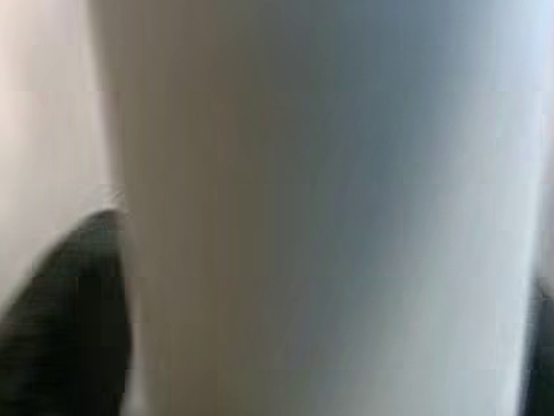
1. What is the depth value of pixel (93, 261) (m)? Roughly is fine.
0.07
2. How far into the scene is pixel (203, 77), counting from the camera (m)? Roughly is fine.
0.06
3. Give the depth of pixel (240, 299) relative to the camera. (Unit: m) Roughly is fine.
0.06
